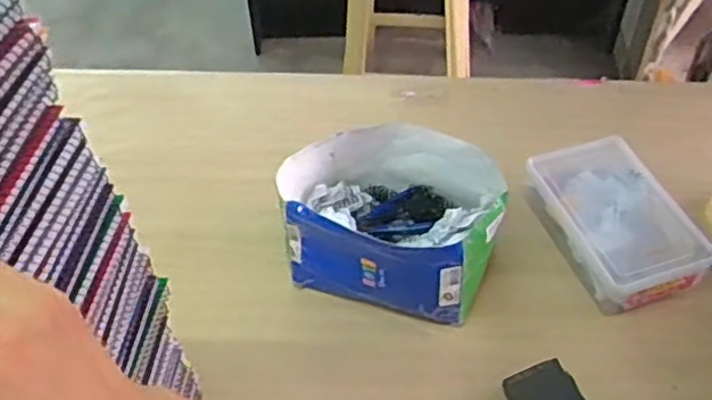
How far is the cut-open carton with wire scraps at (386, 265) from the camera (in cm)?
84.2
